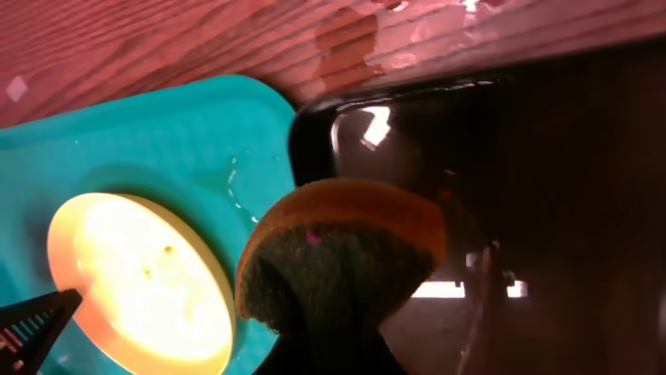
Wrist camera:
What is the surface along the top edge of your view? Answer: It is a reddish-brown wooden surface with visible grain.
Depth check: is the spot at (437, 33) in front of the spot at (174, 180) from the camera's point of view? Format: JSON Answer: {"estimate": true}
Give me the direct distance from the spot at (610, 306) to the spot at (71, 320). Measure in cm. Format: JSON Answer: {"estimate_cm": 47.2}
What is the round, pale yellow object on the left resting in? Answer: The turquoise tray.
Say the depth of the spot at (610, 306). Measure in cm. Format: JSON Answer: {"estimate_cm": 17.8}
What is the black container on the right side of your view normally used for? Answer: It is a tray, normally used for holding or carrying things.
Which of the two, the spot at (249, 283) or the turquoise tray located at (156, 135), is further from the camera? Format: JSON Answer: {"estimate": "turquoise tray located at (156, 135)"}
